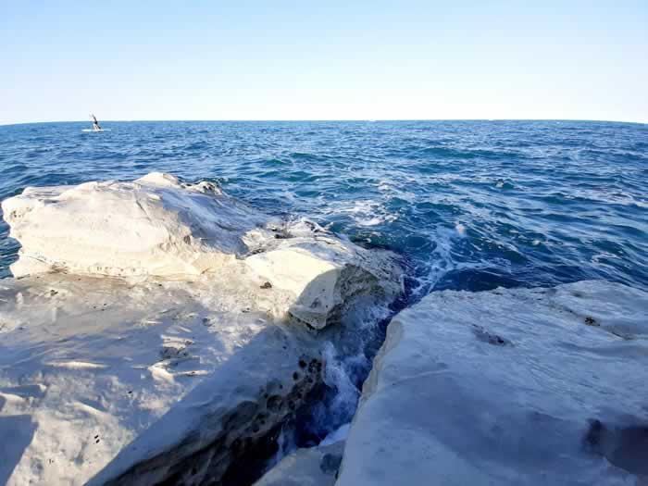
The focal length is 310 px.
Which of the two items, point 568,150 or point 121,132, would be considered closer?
point 568,150

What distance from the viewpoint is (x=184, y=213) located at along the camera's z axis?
14.9 feet

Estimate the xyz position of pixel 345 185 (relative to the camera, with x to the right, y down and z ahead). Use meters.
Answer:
(0.76, -1.99, 10.84)

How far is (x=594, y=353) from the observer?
2648 mm

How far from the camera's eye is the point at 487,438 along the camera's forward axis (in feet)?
5.69

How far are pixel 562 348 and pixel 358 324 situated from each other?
6.73 feet

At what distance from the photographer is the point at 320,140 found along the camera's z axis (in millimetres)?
26469

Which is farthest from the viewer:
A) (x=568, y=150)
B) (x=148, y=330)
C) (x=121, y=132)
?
(x=121, y=132)

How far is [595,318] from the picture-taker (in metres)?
3.31

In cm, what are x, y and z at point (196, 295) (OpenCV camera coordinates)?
(-156, 65, 384)

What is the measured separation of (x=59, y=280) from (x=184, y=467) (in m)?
3.22

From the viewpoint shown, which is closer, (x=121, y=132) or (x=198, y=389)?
(x=198, y=389)

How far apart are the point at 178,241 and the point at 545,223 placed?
8034 mm

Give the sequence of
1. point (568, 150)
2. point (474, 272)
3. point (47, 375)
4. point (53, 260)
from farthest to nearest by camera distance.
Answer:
point (568, 150) → point (474, 272) → point (53, 260) → point (47, 375)

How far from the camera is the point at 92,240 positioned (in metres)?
4.14

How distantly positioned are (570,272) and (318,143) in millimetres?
20665

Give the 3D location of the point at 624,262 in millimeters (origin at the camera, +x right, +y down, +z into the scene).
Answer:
(5546, 359, 5766)

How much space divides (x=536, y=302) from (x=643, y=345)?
1.12 m

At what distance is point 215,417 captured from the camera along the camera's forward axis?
245cm

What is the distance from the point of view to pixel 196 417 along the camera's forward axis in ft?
7.84

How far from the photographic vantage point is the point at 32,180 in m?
9.78

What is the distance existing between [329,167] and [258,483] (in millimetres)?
12829

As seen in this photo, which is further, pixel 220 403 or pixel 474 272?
pixel 474 272
